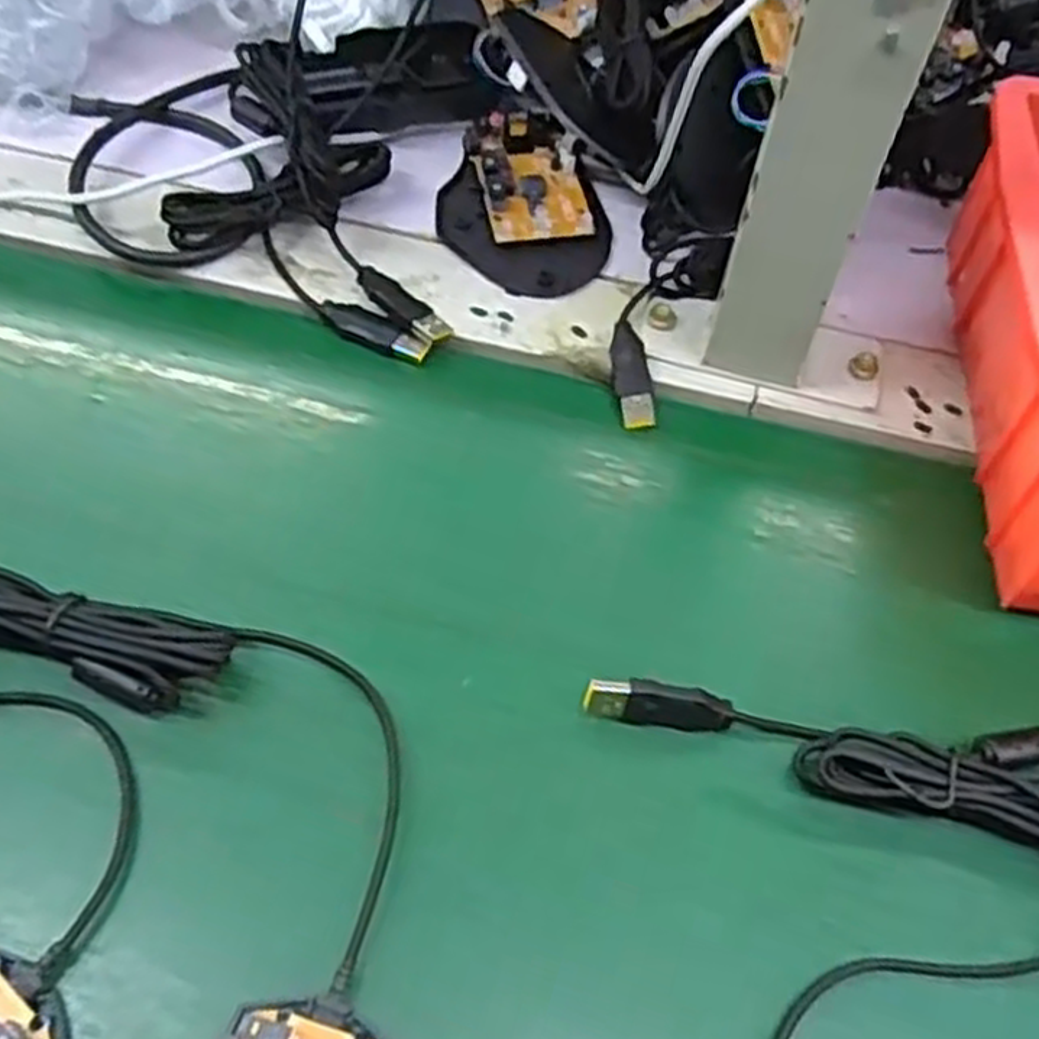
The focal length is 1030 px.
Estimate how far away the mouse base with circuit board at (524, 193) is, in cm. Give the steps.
Edge pixels: (527, 112), (527, 297)
Real size ≈ 8.2 cm
Size in the image = 297 - 112 = 185 px
Distance from the camera = focal length * real size / size in the image = 1030 * 8.2 / 185 = 45.7 cm
